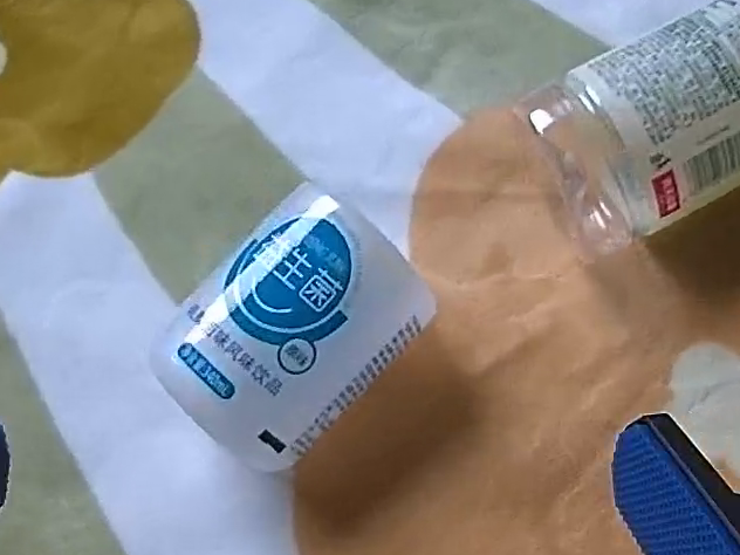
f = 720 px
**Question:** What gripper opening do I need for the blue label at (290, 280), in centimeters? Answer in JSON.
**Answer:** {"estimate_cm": 3.7}

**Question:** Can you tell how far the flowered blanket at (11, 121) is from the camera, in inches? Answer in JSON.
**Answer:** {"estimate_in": 14.1}

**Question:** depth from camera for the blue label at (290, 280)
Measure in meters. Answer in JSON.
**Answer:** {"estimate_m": 0.202}

